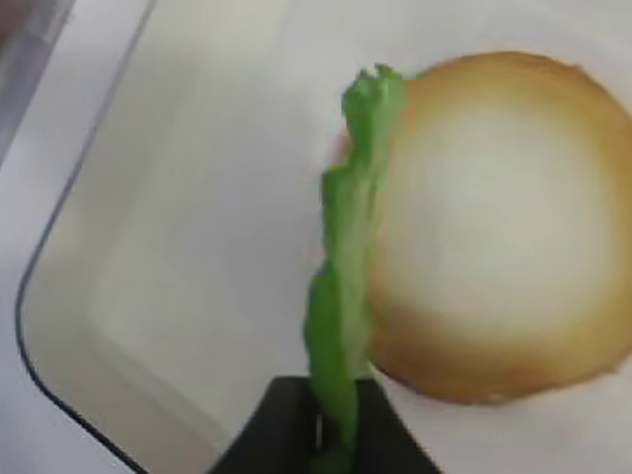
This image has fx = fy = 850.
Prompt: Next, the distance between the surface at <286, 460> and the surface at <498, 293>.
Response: 145 millimetres.

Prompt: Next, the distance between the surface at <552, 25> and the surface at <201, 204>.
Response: 125 millimetres.

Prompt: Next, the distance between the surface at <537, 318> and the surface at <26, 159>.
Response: 197 millimetres.

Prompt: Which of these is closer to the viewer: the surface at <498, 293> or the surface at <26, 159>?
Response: The surface at <498, 293>.

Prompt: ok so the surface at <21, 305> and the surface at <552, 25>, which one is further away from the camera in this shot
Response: The surface at <21, 305>.

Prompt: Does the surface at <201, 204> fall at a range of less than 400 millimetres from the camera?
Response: Yes.

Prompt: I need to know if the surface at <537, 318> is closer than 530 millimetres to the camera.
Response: Yes.

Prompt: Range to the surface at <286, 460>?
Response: 92 millimetres.

